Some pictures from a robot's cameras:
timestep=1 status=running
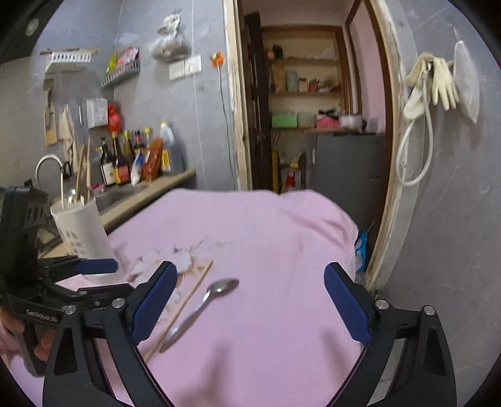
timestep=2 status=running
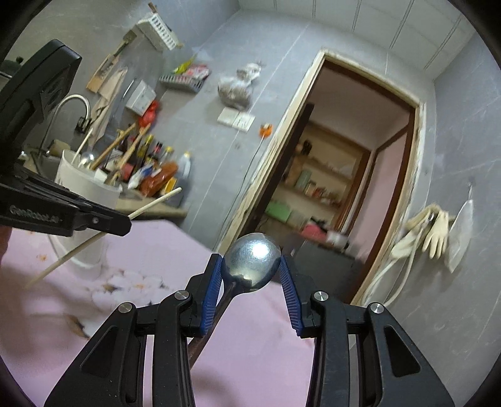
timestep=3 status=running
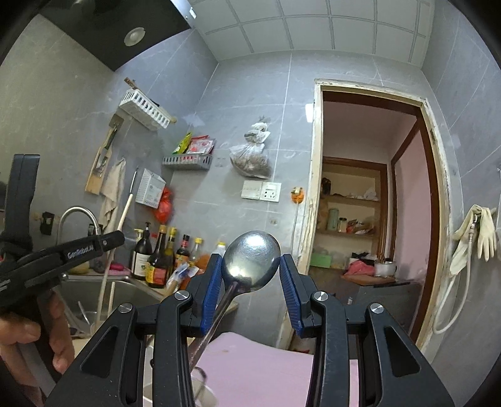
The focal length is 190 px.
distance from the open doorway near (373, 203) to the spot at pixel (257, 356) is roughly 204.8 cm
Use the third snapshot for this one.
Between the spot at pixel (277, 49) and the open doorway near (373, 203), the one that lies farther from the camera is the open doorway near (373, 203).
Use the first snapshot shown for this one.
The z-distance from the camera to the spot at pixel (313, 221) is 33.5 cm.
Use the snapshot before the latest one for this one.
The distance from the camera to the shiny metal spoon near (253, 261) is 11.6 cm.
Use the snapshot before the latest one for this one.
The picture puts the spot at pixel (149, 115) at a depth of 85.9 cm.
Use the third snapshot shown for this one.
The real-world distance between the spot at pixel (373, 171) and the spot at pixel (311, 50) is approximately 148.6 cm.
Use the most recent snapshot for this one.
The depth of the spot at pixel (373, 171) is 184.1 cm.
